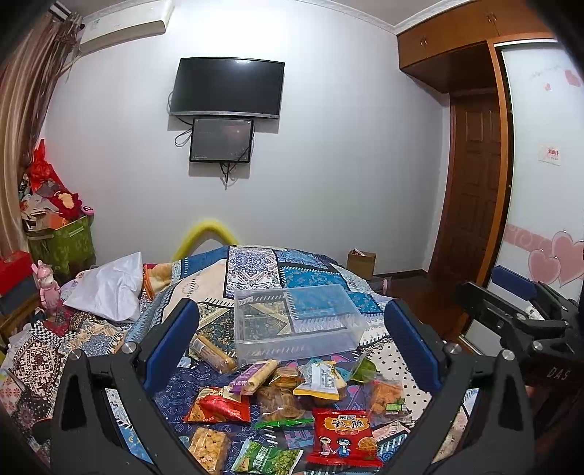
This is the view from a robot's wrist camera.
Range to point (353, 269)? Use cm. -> 155 cm
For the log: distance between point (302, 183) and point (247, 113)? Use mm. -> 624 mm
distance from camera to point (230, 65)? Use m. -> 1.11 m
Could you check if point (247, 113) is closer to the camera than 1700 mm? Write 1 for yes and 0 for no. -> 1
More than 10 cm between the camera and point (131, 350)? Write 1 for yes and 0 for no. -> 0
